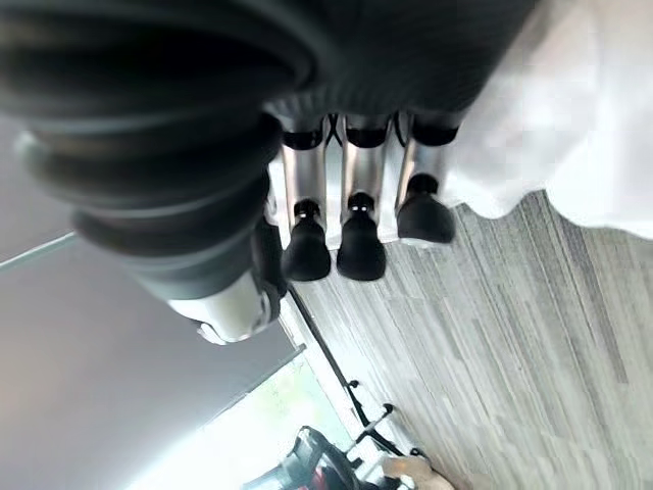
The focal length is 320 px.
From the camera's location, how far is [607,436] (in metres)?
0.84

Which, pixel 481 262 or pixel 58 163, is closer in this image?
pixel 58 163

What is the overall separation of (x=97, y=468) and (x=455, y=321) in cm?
171.5

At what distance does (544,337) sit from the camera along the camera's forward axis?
32.84 inches

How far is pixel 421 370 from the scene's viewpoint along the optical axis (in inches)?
56.00

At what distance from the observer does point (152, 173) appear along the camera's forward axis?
6.3 centimetres

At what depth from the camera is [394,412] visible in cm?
198.2

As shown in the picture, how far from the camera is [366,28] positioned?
0.199 ft

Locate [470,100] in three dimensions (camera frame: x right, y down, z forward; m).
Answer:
(0.042, -0.042, 0.085)

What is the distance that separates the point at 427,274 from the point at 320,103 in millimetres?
1046

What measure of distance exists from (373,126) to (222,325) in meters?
0.11

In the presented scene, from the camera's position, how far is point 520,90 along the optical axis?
0.437ft

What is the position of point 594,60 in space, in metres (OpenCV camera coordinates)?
(0.106, -0.075, 0.119)

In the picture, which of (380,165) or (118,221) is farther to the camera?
(380,165)

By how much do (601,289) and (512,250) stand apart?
179 mm

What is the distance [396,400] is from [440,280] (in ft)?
3.67

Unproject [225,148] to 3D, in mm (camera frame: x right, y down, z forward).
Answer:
(-18, -24, 68)

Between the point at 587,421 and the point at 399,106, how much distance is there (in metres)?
1.17

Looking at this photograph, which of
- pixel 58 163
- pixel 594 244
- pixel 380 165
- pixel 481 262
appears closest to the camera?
pixel 58 163

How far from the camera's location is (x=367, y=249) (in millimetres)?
117

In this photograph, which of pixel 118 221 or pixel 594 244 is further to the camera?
pixel 594 244

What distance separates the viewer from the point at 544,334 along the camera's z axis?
32.60 inches

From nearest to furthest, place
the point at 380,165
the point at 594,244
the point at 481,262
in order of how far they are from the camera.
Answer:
the point at 380,165, the point at 594,244, the point at 481,262
